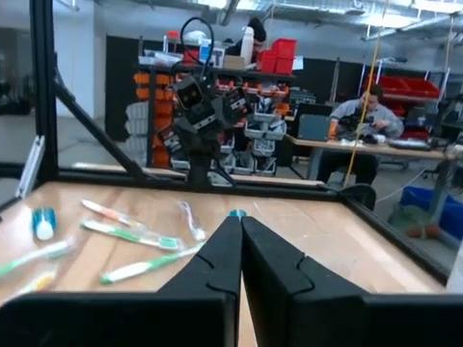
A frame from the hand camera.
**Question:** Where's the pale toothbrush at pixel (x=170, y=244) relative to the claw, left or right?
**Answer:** Left

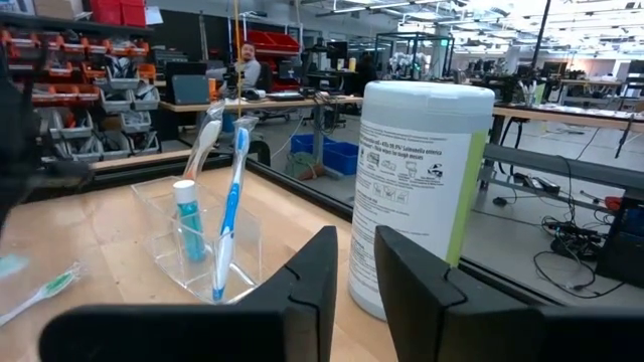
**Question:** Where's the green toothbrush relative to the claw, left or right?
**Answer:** Left

